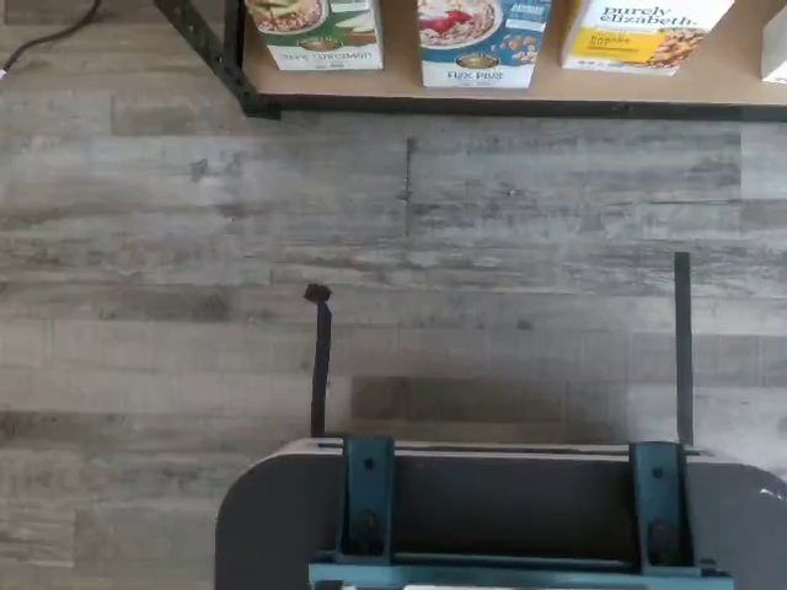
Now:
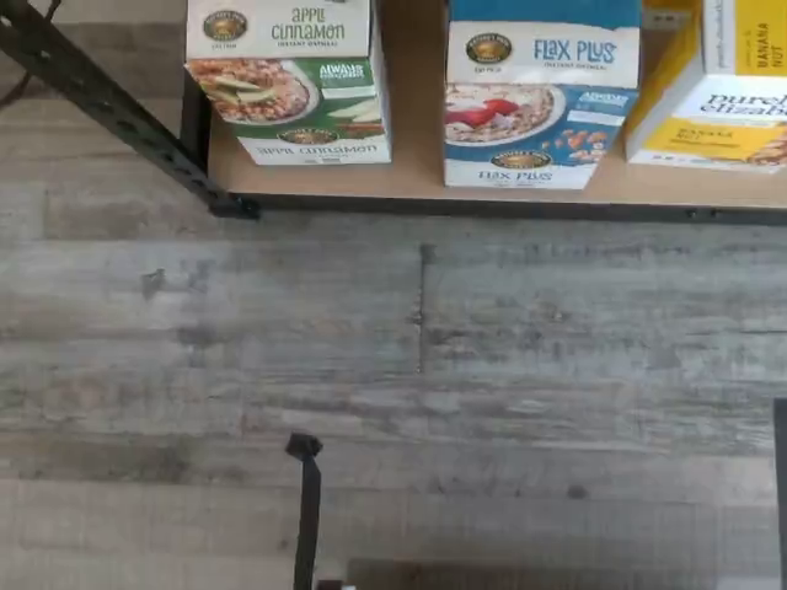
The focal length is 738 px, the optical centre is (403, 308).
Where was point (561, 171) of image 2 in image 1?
[508, 71]
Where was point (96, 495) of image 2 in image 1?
[159, 331]
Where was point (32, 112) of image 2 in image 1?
[99, 34]
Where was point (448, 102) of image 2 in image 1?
[420, 12]
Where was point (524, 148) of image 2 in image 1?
[479, 50]
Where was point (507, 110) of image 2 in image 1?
[462, 19]
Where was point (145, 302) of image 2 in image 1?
[193, 185]
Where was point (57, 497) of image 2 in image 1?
[129, 333]
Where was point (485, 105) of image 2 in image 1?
[446, 14]
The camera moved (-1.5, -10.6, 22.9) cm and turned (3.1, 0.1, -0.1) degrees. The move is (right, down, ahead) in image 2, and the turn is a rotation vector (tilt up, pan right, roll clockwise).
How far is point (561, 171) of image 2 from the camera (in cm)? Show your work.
Same point in image 1: (508, 71)
Lens distortion: small
Without the rotation = (508, 71) rotated by (-3.1, -0.1, 0.1) degrees = (505, 115)
Parallax in x = 505 − 561 = -56 px
Pixels from centre = 505 − 403 = 102 px
Depth = (focal length × move right − pixels from centre × move ahead) ÷ parallax = (738 × (-1.5) − 102 × 22.9) ÷ (-56) = (-1107 − 2335.8) ÷ (-56) = -3442.8 ÷ (-56) = 61.5 cm
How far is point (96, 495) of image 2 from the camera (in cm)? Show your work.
Same point in image 1: (159, 331)
Lens distortion: small
Without the rotation = (159, 331) rotated by (-3.1, -0.1, 0.1) degrees = (157, 371)
Parallax in y = 371 − 495 = -124 px
Pixels from centre = 371 − 308 = 63 px
Depth = (focal length × move down − pixels from centre × move ahead) ÷ parallax = (738 × (-10.6) − 63 × 22.9) ÷ (-124) = (-7822.8 − 1442.7) ÷ (-124) = -9265.5 ÷ (-124) = 74.7 cm
